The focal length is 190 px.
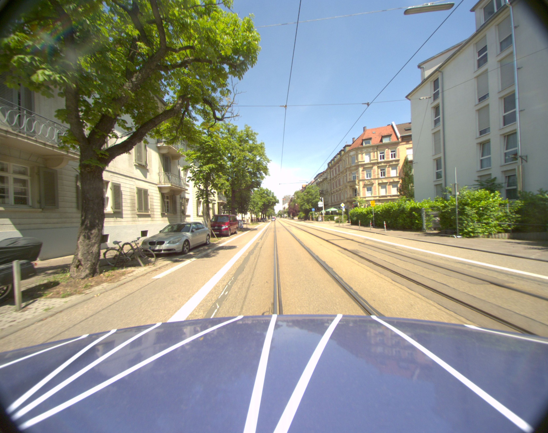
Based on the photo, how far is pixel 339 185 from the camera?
4972 cm

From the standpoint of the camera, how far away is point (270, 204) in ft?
217

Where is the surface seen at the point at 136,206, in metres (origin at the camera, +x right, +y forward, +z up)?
(-9.30, 12.95, 0.84)

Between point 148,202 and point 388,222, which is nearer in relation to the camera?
point 148,202

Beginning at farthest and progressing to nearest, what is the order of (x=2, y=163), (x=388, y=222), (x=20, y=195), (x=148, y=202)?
1. (x=388, y=222)
2. (x=148, y=202)
3. (x=20, y=195)
4. (x=2, y=163)

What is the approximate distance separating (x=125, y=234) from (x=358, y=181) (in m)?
41.0

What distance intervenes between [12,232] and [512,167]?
88.6 feet

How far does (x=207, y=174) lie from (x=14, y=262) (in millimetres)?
11365

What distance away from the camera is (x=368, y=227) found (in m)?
21.2

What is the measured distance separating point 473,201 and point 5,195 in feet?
69.6

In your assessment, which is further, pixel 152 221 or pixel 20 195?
pixel 152 221

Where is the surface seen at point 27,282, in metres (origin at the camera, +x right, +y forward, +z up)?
(-4.70, 3.66, -1.22)

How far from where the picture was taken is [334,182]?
176ft

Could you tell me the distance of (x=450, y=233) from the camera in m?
11.5

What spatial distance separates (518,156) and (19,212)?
87.5 ft

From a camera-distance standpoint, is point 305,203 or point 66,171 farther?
point 305,203

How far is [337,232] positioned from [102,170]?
1725cm

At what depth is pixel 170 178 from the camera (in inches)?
682

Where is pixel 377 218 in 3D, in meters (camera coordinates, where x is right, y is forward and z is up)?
(10.81, 20.42, 0.03)

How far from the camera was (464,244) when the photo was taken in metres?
9.80

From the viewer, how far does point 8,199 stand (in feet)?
22.5

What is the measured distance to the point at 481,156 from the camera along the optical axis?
15.7 metres

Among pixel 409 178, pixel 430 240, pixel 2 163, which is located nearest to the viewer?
pixel 2 163
